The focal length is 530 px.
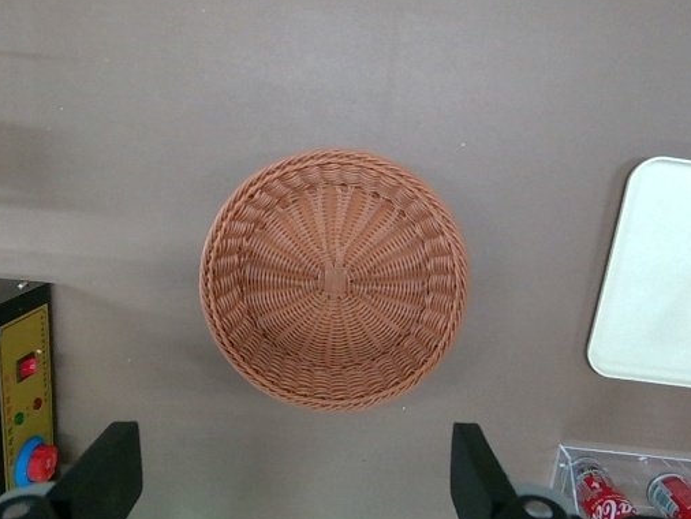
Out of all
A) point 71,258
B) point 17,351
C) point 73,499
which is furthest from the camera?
point 71,258

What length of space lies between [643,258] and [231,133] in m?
0.50

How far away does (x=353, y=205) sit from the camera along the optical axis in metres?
0.60

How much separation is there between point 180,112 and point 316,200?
18.1 cm

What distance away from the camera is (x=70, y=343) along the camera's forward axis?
25.48 inches

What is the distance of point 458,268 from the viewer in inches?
22.51

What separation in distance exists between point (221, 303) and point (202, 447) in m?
0.21

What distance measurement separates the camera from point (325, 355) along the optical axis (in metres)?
0.63

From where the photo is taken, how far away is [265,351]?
2.041 feet

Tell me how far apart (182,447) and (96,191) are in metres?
0.34

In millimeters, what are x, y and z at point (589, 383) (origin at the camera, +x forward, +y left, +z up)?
(656, -302, -153)

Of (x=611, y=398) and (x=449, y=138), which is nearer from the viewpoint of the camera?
(x=449, y=138)

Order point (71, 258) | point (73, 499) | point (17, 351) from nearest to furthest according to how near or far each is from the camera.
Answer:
point (73, 499)
point (17, 351)
point (71, 258)

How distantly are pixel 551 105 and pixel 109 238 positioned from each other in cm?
52.8

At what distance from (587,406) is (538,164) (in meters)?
0.31

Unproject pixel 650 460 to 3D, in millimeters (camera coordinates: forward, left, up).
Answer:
(675, -390, -257)

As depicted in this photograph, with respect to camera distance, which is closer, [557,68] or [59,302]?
[557,68]

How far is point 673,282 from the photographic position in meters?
0.63

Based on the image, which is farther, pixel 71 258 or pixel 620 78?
pixel 71 258

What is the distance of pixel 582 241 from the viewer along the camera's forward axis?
62.0 centimetres

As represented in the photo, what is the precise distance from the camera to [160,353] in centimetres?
64.9

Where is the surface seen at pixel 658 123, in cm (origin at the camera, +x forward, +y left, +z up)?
(59.2, -35.0, 15.2)

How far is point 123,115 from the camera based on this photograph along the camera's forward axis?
593mm
